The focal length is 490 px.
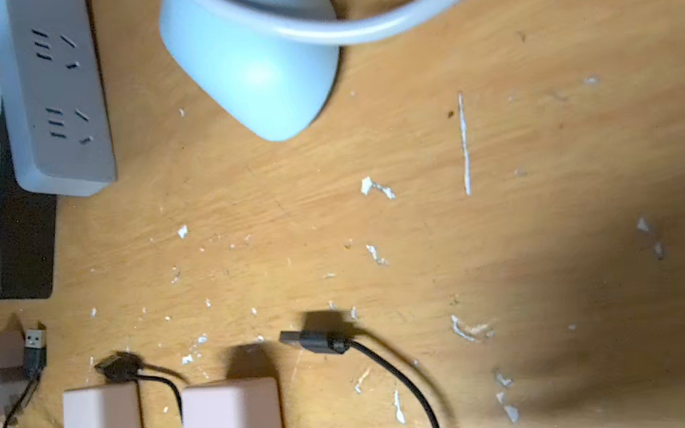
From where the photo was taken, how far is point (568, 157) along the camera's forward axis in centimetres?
14.6

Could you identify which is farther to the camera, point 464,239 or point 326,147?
point 326,147

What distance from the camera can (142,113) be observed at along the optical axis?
29.2 centimetres

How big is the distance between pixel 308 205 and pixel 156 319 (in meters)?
0.123

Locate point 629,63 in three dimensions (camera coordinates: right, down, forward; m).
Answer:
(0.080, -0.038, 0.139)

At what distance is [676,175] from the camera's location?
0.128 metres

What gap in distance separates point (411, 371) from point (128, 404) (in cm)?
18.1

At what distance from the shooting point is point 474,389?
156 mm

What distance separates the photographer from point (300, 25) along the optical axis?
0.177 metres

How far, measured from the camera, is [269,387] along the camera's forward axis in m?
0.206

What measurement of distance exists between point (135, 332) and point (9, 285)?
0.361ft

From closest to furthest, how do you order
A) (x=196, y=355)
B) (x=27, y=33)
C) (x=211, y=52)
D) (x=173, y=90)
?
(x=211, y=52), (x=196, y=355), (x=173, y=90), (x=27, y=33)

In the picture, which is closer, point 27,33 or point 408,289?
point 408,289

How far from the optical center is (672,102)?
0.131 meters

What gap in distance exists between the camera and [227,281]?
237 millimetres

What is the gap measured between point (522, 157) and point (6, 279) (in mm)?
331

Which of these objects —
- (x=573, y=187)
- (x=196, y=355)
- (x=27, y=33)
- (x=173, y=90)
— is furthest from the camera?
(x=27, y=33)

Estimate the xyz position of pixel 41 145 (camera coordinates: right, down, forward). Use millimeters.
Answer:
(-158, -31, 278)

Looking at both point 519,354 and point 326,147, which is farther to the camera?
point 326,147

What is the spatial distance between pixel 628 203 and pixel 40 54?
303 millimetres

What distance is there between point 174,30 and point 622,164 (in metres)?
0.174

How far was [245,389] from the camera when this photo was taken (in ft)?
0.641

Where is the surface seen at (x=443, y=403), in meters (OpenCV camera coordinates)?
(0.036, 0.062, 0.162)
